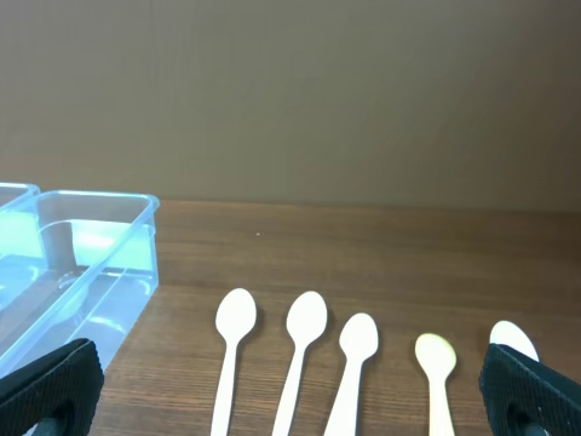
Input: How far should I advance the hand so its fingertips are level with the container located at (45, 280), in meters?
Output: 0.289
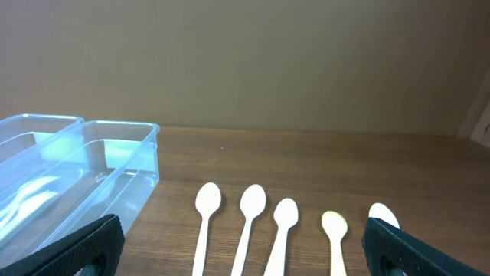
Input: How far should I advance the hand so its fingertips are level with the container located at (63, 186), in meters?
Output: 0.253
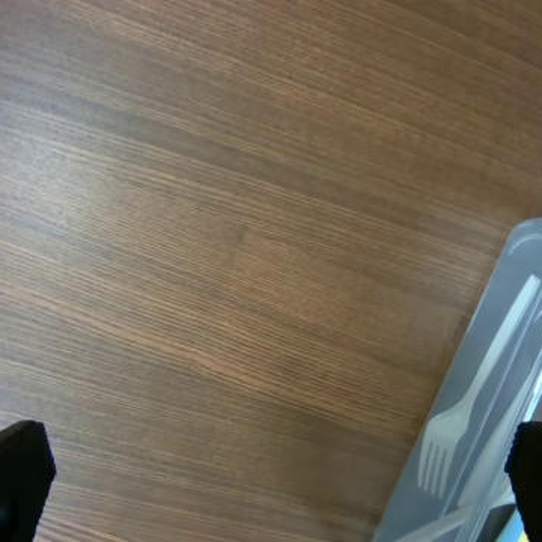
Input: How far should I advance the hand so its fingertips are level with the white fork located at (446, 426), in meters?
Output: 0.193
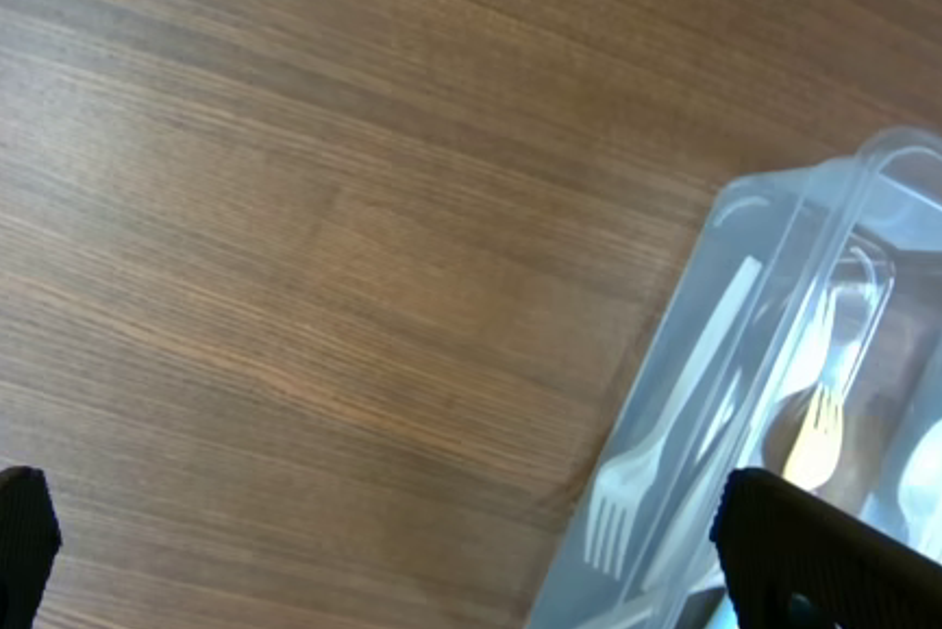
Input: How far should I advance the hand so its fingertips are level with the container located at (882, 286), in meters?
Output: 0.245
